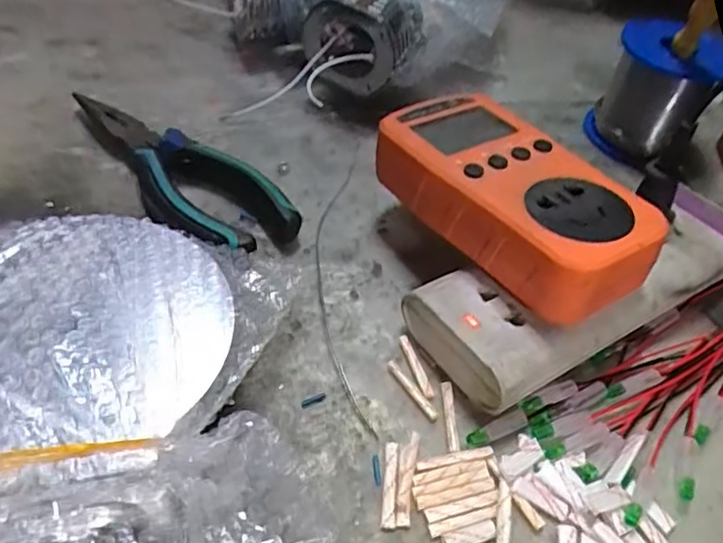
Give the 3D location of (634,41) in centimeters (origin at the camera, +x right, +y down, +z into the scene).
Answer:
(15.9, -13.4, 36.2)

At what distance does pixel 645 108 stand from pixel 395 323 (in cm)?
22.1

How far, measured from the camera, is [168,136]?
0.325 m

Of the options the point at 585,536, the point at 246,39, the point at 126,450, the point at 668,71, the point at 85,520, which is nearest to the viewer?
the point at 85,520

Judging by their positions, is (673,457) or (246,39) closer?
(673,457)

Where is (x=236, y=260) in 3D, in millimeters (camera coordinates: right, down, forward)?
(-52, -4, 260)

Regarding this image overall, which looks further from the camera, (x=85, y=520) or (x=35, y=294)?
(x=35, y=294)

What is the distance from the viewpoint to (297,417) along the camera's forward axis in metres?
0.244

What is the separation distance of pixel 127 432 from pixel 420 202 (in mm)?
157

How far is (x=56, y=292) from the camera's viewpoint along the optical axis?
0.737 feet

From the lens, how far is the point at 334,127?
0.382 m

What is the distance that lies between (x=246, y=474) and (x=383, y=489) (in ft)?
0.179

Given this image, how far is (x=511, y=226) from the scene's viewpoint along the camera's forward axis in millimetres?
239

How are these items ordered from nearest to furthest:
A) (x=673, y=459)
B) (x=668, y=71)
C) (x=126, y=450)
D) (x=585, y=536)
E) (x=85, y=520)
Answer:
(x=85, y=520), (x=126, y=450), (x=585, y=536), (x=673, y=459), (x=668, y=71)

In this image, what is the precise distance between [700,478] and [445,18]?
0.979 feet

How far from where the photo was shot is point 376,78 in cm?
38.1

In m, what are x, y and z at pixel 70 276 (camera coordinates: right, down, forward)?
(-0.109, 0.002, 0.234)

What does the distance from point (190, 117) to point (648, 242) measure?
253 mm

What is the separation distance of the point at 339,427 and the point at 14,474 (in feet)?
0.364

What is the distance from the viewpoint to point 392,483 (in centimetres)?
22.7

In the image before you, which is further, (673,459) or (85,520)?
(673,459)

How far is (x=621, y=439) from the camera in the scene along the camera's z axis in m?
0.249

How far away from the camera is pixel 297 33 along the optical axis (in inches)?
15.45
